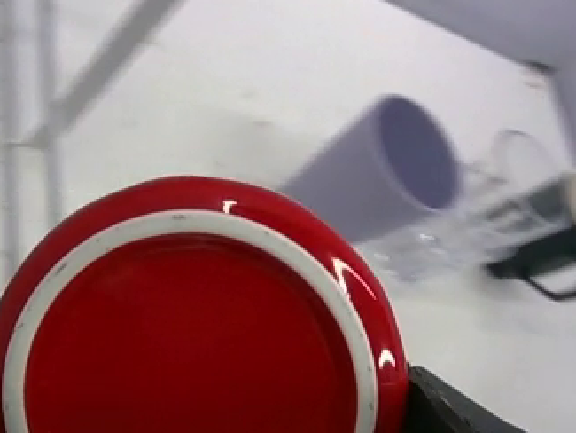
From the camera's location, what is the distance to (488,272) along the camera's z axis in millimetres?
700

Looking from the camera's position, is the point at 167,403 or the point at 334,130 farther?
the point at 334,130

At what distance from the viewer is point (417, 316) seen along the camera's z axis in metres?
0.604

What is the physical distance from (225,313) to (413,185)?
399 mm

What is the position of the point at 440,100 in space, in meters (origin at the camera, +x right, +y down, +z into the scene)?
(0.161, -0.122, 0.769)

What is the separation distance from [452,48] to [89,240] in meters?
0.771

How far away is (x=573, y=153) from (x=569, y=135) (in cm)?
2.8

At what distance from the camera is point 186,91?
0.532m

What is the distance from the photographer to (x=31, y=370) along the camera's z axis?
119mm

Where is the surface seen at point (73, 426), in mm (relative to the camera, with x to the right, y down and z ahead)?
(-39, 38, 121)

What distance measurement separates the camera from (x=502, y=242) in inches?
21.33

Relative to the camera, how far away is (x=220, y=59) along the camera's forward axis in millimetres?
570

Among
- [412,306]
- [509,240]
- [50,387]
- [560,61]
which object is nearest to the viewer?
[50,387]

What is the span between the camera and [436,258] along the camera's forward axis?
573 millimetres

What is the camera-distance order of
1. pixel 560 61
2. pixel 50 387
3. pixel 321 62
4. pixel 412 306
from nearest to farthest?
pixel 50 387 → pixel 412 306 → pixel 321 62 → pixel 560 61

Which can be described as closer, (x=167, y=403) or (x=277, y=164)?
(x=167, y=403)

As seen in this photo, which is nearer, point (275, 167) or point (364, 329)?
point (364, 329)

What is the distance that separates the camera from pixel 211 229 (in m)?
0.120

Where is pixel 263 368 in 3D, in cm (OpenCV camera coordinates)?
(-0.5, 2.8, 12.5)

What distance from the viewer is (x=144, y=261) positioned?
0.123m

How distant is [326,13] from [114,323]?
0.616 m

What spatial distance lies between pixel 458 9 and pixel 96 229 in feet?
2.803

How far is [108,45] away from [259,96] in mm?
294
